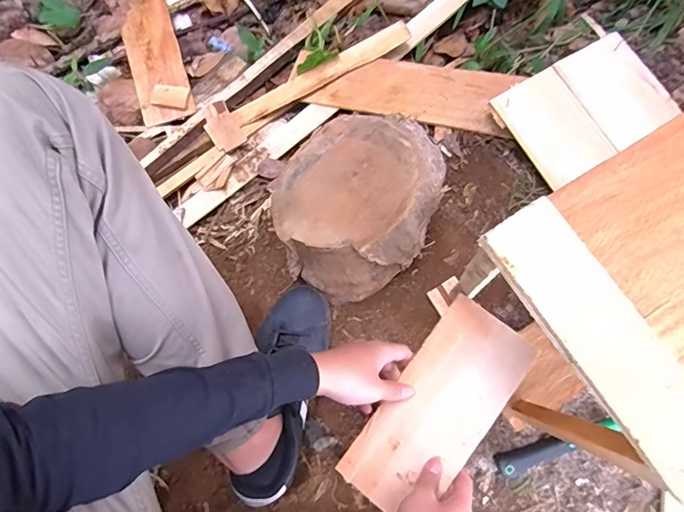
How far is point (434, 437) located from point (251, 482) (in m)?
0.216

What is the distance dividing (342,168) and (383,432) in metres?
0.314

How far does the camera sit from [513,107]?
0.689 meters

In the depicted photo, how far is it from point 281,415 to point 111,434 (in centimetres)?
23.5

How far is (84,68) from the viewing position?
0.920 m

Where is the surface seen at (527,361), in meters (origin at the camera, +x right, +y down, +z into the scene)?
(0.204, 0.116, 0.508)

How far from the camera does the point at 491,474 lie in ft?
2.031

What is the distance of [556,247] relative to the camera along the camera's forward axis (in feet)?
1.086

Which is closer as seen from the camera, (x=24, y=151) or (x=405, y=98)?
(x=24, y=151)

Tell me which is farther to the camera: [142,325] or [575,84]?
[575,84]

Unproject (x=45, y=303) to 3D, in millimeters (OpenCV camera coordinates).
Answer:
(-236, 38, 360)

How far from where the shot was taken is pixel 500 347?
0.513m

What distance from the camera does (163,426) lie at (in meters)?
0.358

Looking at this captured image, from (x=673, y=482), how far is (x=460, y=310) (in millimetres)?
258

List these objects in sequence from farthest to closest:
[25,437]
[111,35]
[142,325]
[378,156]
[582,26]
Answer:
[111,35]
[582,26]
[378,156]
[142,325]
[25,437]

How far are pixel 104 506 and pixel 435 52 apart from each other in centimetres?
85.8

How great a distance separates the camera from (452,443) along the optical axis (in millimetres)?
504

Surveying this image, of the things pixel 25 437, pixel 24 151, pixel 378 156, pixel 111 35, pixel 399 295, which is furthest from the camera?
pixel 111 35

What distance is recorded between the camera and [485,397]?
19.92 inches

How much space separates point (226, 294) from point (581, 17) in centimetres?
73.1

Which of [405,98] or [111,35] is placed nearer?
[405,98]

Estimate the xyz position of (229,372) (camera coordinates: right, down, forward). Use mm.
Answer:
(-99, 102, 401)

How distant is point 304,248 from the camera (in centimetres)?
56.5
